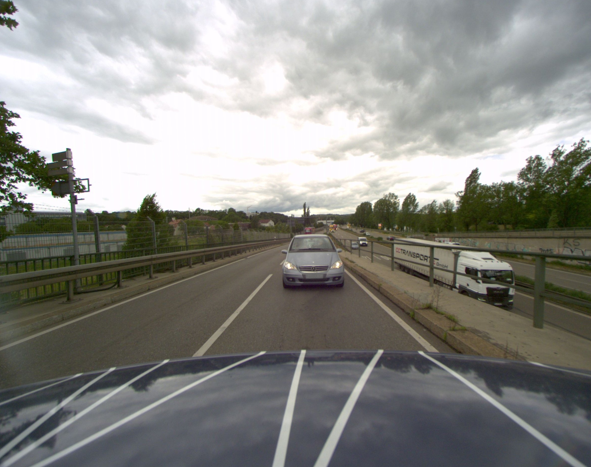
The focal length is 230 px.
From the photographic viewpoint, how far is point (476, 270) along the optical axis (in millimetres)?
18248

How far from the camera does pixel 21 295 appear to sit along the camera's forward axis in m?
4.35

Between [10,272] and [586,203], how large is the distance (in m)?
66.0

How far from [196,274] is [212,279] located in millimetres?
1091

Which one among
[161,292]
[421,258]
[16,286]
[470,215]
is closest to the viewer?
[16,286]

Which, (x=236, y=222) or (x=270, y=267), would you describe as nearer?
(x=270, y=267)

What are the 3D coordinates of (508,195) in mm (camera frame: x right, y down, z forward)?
(43445, -7694, 45057)

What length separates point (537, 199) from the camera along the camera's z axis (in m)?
45.6

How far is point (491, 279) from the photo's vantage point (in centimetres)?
1659

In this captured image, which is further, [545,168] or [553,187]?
[545,168]

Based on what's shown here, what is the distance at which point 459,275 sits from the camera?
57.8ft

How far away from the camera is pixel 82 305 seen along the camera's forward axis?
5567 millimetres

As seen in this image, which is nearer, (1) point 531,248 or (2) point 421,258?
(2) point 421,258

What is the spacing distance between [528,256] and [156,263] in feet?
160

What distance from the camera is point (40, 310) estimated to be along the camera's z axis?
205 inches

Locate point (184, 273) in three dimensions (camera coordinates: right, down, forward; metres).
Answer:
(-4.76, 1.71, 9.98)

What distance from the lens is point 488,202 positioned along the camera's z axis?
48413mm

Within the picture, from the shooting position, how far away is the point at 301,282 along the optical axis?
6.21 m

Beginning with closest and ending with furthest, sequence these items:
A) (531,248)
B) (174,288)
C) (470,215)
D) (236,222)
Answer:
(174,288) < (236,222) < (531,248) < (470,215)

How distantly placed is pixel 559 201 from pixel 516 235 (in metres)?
8.80

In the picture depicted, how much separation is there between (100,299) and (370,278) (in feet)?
24.8

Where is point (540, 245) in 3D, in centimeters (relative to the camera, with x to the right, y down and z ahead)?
(3628, 175, 3248)

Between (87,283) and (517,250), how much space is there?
51.7 meters
